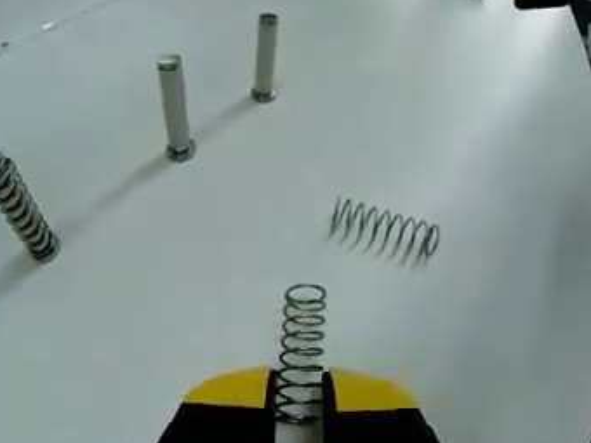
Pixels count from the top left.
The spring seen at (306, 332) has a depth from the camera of 5 inches.
